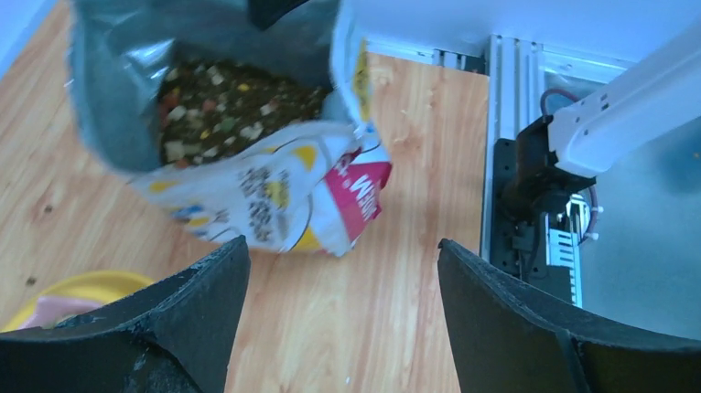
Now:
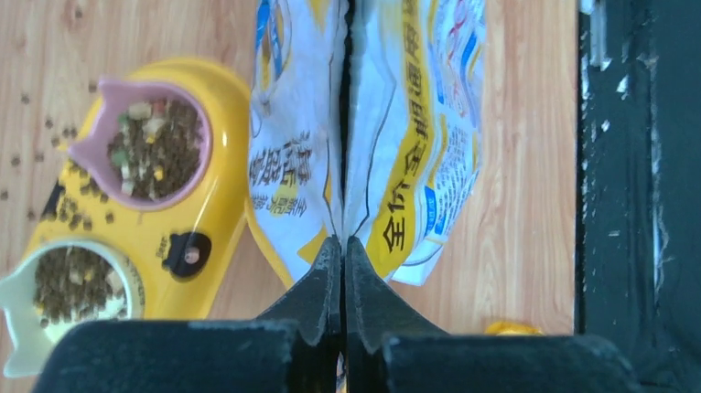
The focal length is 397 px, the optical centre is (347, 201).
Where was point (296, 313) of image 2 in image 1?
on the gripper
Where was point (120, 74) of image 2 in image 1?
[65, 274]
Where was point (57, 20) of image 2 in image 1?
[24, 210]
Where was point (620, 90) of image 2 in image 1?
hidden
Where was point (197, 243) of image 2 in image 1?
out of view
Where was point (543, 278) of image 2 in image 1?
out of view
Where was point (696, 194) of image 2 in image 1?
out of view
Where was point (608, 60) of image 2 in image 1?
hidden
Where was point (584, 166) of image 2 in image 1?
out of view
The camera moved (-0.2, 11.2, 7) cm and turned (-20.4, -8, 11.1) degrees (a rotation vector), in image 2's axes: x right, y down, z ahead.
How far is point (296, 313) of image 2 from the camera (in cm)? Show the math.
In image 1: it moves with the camera, so can't triangulate
Estimated depth ≈ 8.1 cm
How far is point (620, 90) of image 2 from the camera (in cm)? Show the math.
In image 1: hidden, so can't triangulate
Estimated depth ≈ 38.5 cm
